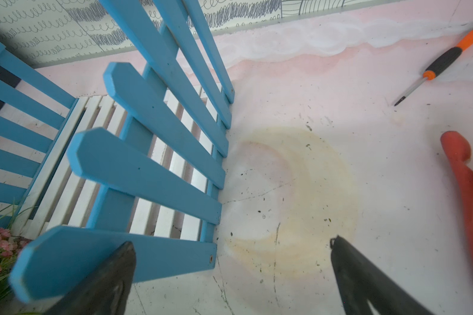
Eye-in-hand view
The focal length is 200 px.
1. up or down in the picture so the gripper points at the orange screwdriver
Up.
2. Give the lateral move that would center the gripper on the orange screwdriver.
Right by 22.6 cm.
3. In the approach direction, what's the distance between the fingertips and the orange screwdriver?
16.8 cm.
